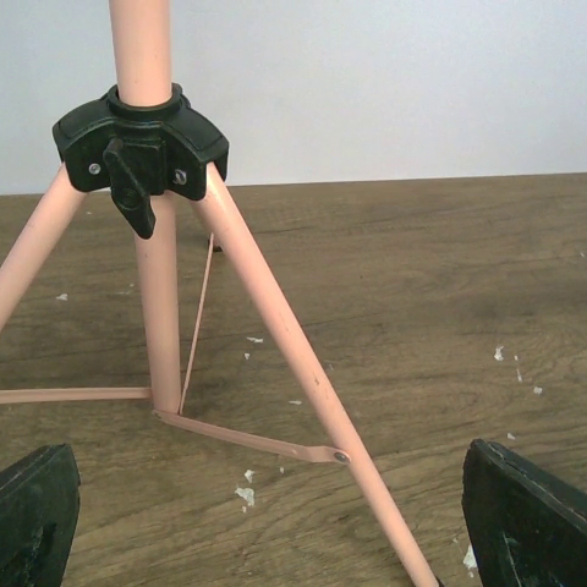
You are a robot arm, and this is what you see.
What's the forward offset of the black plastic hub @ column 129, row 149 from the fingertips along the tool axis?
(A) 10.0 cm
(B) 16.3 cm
A
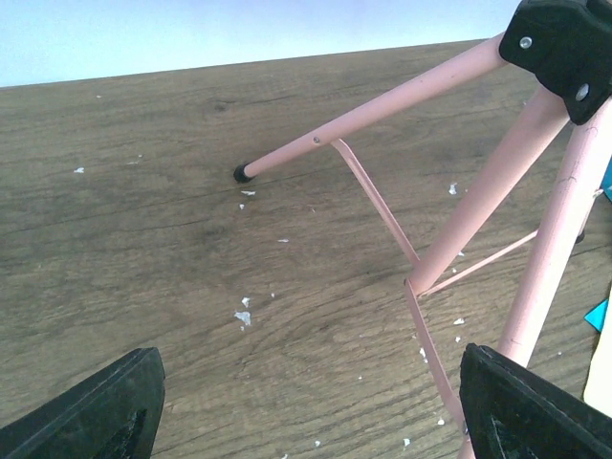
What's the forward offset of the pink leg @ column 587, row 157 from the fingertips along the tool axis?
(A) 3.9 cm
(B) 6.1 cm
B
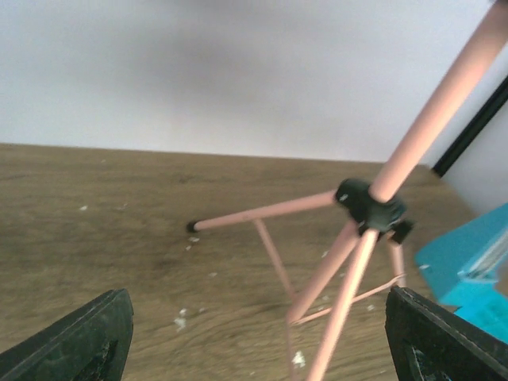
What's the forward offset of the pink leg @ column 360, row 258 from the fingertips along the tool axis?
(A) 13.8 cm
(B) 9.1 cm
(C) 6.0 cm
A
